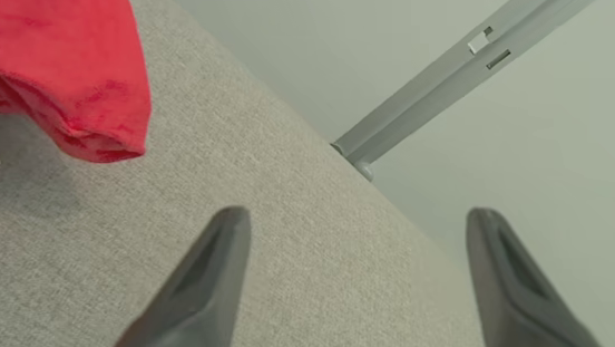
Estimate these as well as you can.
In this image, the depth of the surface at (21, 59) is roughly sixteen centimetres.
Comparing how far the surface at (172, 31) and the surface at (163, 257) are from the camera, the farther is the surface at (172, 31).
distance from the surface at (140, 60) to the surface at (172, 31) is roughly nineteen centimetres
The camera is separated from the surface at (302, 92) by seventy-six centimetres.
